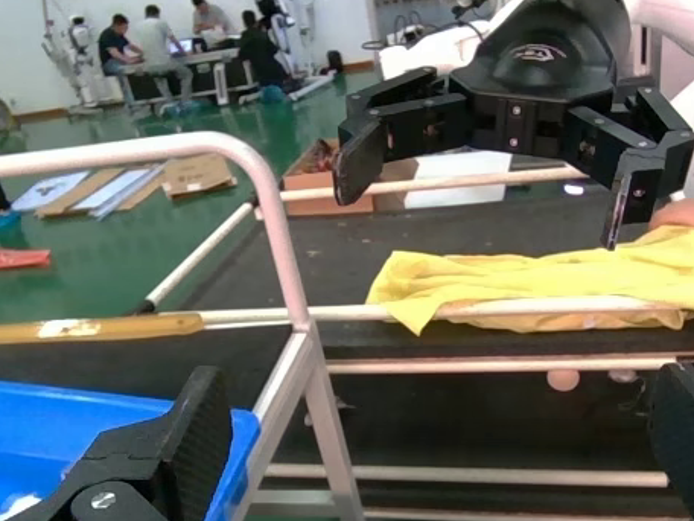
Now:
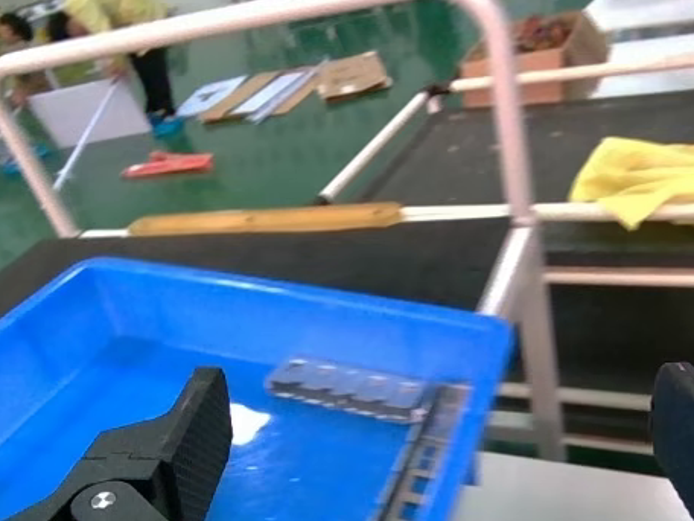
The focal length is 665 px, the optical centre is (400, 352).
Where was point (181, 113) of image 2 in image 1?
[17, 207]
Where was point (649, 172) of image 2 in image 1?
[429, 280]
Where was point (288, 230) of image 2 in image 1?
[99, 340]
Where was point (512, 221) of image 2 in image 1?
[293, 328]
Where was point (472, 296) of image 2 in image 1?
[253, 394]
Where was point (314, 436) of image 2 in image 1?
hidden
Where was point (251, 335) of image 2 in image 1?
[50, 437]
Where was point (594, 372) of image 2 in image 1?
[407, 449]
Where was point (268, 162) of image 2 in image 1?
[109, 258]
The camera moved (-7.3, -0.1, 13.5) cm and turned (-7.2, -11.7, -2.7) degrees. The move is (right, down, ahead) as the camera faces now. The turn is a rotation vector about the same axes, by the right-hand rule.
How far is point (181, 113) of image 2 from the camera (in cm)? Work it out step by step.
In image 1: (17, 207)
Lens distortion: small
With the camera's turn undone = (17, 207) rotated by (7.2, 11.7, 2.7) degrees = (179, 119)
Parallax in y = 119 - 113 = 6 px, too small to triangulate
Depth by eye ≈ 419.5 cm
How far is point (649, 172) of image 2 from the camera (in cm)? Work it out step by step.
In image 1: (429, 280)
Lens distortion: small
With the camera's turn undone = (429, 280) rotated by (7.2, 11.7, 2.7) degrees = (576, 195)
Parallax in x = 576 - 649 = -73 px
Pixels from centre = 576 - 400 = 176 px
Depth = (focal length × move right - pixels from centre × move ahead) / parallax = (665 × (-7.3) - 176 × 13.5) / (-73) = (-4854.5 - 2376) / (-73) = -7230.5 / (-73) = 99.0 cm
